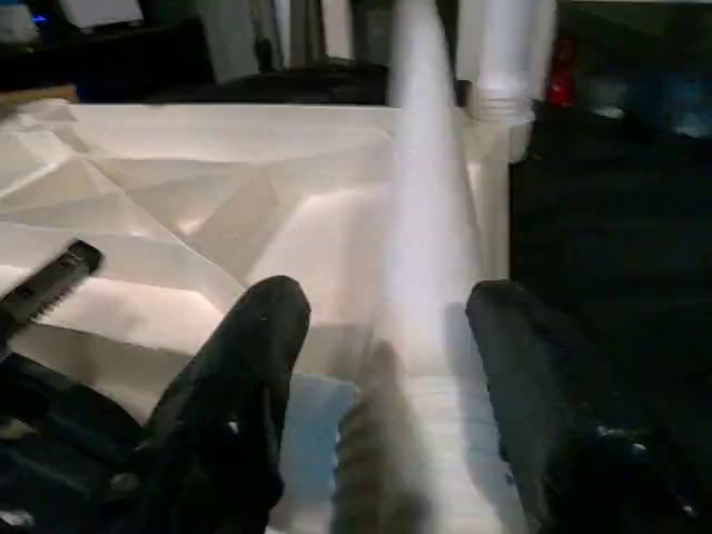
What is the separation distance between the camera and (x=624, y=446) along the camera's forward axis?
0.06 metres

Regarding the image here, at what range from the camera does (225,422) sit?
0.06 m

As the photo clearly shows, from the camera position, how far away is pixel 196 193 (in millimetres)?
327

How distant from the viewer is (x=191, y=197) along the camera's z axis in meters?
0.33

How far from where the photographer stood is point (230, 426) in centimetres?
6.4

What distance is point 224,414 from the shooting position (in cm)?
6.5

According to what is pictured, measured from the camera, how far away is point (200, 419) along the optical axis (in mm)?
63

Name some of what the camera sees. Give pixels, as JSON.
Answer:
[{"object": "blurred leaning leg", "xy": [417, 224]}]

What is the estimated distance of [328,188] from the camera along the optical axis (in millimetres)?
363
